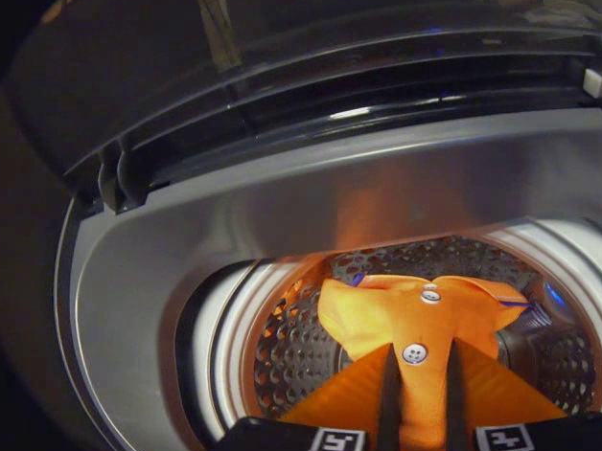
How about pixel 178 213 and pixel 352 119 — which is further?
pixel 178 213

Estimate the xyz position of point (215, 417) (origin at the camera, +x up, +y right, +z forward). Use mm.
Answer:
(-124, -65, 148)

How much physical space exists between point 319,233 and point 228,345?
4.23 inches

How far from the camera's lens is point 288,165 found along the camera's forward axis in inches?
4.02

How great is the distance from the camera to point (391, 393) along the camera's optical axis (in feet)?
0.318

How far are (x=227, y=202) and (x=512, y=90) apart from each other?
0.367 feet

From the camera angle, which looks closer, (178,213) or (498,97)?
(498,97)

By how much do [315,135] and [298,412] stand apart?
107 millimetres

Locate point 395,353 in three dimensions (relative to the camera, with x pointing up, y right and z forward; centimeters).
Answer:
(-6.8, 3.9, 12.8)

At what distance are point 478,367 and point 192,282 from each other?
0.146 m

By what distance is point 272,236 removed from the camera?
0.428ft

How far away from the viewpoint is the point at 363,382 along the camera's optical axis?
10.7 centimetres

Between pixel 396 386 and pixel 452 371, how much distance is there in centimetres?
2.4

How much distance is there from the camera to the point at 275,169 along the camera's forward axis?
0.341 feet

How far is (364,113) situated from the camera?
10.1 centimetres

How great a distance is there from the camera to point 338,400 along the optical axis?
0.095 m

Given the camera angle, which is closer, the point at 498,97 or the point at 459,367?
the point at 498,97

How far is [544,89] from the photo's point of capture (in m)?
0.075

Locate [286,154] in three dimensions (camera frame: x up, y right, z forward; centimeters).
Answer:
(2.7, -0.6, 10.4)

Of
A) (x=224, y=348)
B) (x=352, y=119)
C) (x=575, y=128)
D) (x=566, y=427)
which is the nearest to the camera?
(x=566, y=427)

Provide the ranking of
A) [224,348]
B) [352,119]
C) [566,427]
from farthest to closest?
[224,348], [352,119], [566,427]

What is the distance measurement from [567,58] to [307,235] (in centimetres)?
12.5

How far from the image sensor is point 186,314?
0.175 meters
